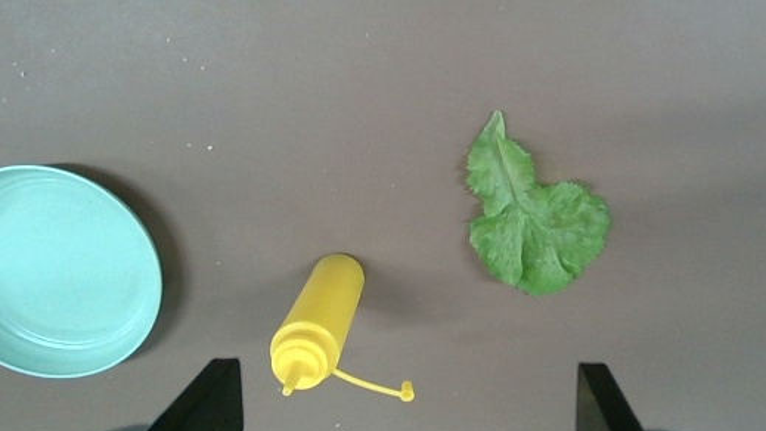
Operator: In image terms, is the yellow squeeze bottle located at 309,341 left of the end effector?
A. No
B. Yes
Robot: B.
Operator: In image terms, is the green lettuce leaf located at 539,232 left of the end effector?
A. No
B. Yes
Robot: A.
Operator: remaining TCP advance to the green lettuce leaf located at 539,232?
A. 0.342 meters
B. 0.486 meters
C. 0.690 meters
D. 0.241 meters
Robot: A.
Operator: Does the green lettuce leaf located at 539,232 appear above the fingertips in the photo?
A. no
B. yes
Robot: B.
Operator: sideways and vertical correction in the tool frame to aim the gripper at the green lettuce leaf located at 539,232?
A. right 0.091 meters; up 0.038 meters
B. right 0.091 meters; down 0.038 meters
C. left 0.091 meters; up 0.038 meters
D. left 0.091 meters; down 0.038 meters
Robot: B.
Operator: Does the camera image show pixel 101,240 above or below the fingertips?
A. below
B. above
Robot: B.
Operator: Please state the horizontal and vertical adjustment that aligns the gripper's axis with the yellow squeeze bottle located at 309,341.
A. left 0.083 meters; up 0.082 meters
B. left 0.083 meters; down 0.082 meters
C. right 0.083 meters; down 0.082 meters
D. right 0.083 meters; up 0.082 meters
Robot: B.
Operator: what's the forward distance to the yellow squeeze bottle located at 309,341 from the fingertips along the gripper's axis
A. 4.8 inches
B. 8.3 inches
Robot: B.
